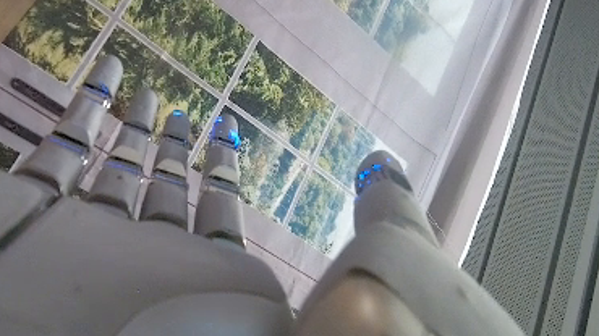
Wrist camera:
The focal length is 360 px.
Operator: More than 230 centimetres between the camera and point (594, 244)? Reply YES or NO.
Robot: NO
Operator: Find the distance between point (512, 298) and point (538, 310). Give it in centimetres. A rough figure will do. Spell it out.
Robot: eight centimetres
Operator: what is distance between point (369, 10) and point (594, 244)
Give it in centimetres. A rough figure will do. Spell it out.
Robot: one hundred six centimetres
